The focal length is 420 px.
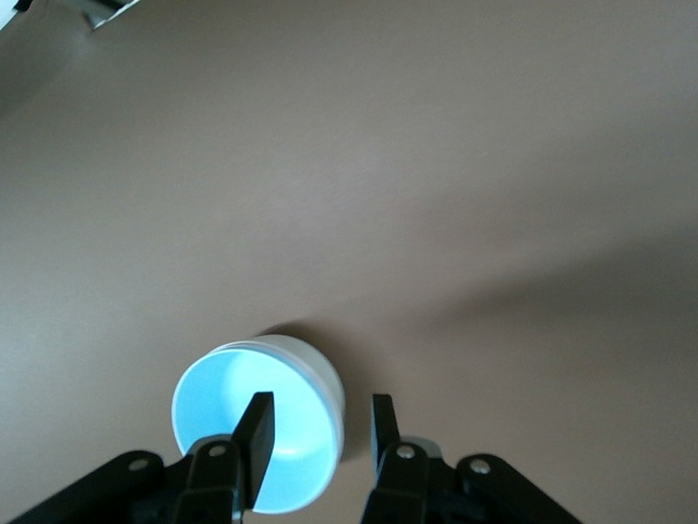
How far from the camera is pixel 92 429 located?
0.393 m

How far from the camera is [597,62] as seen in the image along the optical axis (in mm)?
239

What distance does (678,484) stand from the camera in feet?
0.877

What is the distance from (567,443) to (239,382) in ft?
0.771

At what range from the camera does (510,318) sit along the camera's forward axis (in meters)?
0.277

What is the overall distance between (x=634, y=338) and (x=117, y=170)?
38.9 cm

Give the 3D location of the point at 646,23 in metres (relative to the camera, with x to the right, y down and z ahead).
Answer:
(0.162, -0.132, 0.230)

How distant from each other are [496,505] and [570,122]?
0.228m

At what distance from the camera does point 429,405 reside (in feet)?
0.990

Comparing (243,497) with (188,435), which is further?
(188,435)

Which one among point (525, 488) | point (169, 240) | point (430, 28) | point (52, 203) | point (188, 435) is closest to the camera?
point (525, 488)

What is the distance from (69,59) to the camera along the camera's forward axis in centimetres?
32.8

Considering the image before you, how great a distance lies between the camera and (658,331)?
0.837 feet

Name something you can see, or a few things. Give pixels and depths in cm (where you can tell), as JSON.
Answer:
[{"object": "pale white outer wall", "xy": [331, 390], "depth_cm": 28.3}, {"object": "blue bowl", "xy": [235, 408]}]

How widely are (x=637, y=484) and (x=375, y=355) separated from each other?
18.9 centimetres

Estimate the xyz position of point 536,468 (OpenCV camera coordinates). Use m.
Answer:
(0.128, 0.142, 0.290)

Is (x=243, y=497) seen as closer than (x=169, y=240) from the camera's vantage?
Yes

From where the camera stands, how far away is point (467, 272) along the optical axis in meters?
0.279
